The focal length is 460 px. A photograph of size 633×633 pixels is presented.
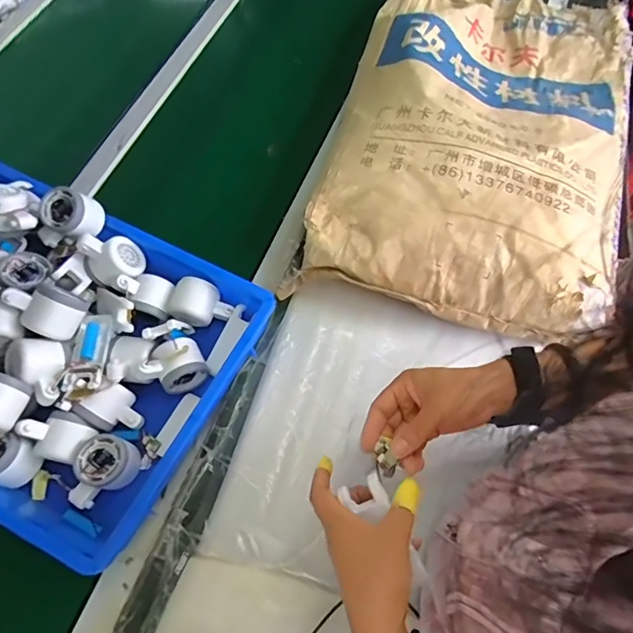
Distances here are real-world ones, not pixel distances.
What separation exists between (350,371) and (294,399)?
0.278 ft

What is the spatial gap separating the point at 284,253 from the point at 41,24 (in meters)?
0.759

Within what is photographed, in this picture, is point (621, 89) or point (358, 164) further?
point (621, 89)

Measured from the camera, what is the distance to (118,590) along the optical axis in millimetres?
539

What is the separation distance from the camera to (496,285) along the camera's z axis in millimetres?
599

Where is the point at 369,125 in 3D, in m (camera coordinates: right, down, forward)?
(0.080, -0.278, 0.681)

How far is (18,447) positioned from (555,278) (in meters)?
0.681

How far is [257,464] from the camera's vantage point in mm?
587

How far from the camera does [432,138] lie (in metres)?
0.643

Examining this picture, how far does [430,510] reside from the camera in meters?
0.509

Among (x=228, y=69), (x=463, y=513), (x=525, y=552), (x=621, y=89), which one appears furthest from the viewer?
(x=228, y=69)

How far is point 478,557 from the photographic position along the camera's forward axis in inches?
13.11

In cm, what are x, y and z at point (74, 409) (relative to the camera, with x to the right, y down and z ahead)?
(-28.2, 11.1, 57.0)

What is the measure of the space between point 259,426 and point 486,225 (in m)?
0.393

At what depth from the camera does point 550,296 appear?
58.5 centimetres

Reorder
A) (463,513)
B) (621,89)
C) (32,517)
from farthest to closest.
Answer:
(621,89)
(32,517)
(463,513)

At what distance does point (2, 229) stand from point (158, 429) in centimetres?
31.6

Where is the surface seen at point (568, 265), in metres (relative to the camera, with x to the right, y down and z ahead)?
(0.335, -0.067, 0.590)

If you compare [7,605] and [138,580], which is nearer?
[138,580]

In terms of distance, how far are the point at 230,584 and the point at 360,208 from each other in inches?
19.25

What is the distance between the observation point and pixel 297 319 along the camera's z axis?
26.05 inches

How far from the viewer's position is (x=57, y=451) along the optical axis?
56.8 cm

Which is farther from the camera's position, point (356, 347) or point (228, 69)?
point (228, 69)
